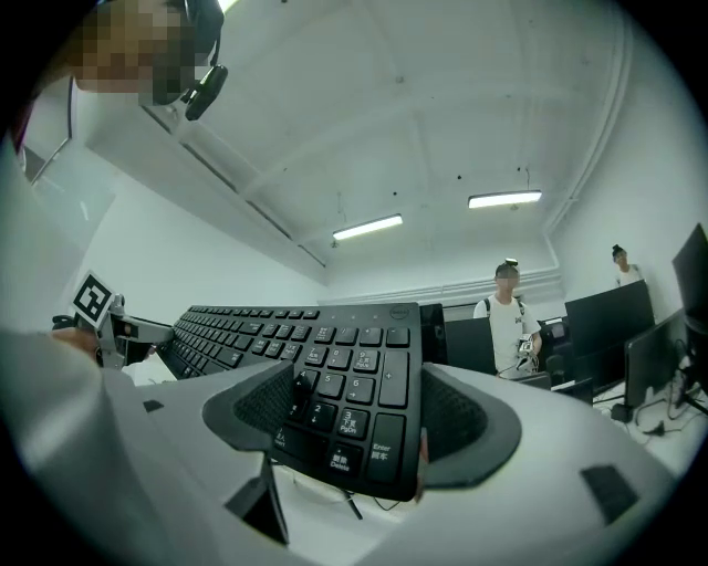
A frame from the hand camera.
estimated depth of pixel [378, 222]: 2.49 metres
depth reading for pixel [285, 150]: 1.92 metres
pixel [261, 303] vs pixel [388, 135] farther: Pixel [261, 303]
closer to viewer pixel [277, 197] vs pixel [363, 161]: Pixel [363, 161]
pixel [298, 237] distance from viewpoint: 3.66 metres
